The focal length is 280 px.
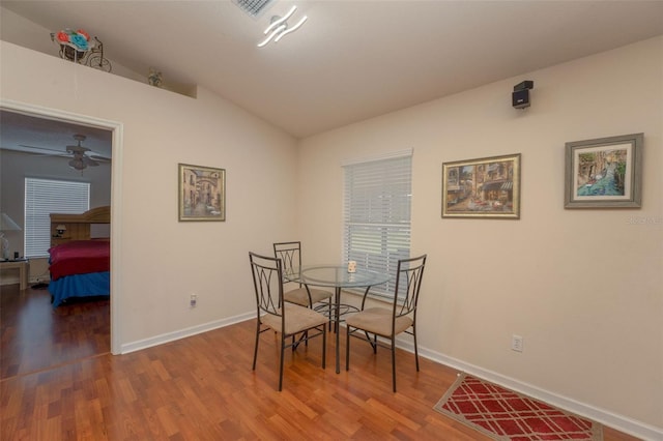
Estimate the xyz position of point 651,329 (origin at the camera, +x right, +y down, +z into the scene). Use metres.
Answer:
(1.93, 0.66, 1.72)

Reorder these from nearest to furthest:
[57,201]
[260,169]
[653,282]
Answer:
[653,282]
[260,169]
[57,201]

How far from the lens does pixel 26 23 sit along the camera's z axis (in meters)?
2.43

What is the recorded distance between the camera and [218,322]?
3363 mm

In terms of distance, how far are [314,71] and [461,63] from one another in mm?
1224

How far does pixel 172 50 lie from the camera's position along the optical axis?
2600 millimetres

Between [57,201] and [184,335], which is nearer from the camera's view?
[184,335]

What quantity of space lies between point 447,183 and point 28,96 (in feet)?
11.4

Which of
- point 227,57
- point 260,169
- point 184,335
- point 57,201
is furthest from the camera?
point 57,201

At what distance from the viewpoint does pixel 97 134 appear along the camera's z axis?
4.06m

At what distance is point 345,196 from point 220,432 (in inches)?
100

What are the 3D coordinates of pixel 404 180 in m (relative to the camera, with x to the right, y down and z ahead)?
(0.76, -0.42, 2.96)

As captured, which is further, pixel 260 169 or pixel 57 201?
pixel 57 201

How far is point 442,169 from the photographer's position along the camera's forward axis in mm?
2617

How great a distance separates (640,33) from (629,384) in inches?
84.2

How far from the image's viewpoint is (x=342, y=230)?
3537 millimetres

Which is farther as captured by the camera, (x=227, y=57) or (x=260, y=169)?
(x=260, y=169)

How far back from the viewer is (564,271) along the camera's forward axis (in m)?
2.00

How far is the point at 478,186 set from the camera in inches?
94.5

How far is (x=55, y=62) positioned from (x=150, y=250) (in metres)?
1.72

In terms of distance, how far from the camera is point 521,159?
85.7 inches

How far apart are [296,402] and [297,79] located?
2.73m

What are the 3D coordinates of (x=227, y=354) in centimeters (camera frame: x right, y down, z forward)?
(-99, 128, 271)
